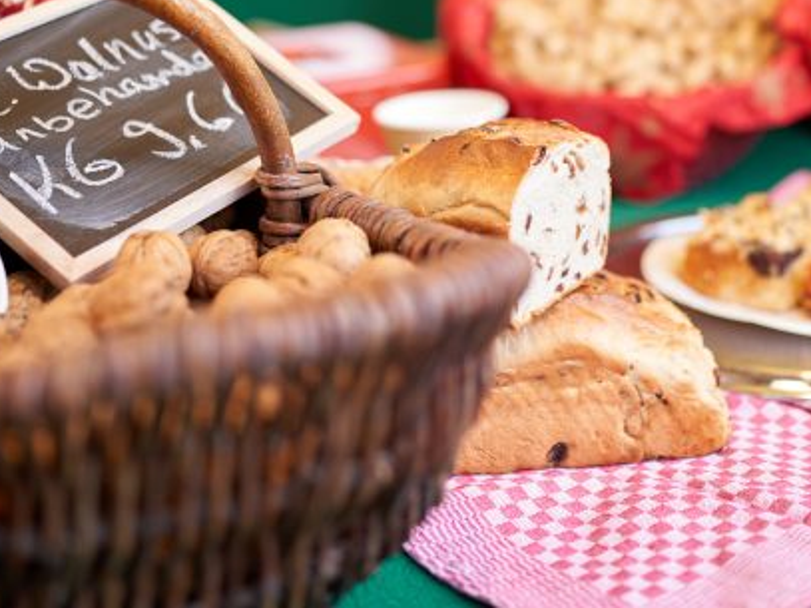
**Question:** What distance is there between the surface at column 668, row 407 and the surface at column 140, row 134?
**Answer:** Best guess: 13.2 in.

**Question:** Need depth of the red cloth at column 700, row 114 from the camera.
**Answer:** Roughly 62.0 in from the viewpoint.

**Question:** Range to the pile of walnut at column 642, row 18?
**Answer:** Roughly 65.8 in from the viewpoint.

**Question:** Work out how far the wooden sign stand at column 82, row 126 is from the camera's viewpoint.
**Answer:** Roughly 45.6 in from the viewpoint.

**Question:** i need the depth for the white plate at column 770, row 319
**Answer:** I'd say 50.6 in.

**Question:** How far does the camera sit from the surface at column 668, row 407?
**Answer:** About 45.7 in.

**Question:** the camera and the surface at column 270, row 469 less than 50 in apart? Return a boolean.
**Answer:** true

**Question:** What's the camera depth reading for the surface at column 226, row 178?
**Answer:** It's 45.2 in away.

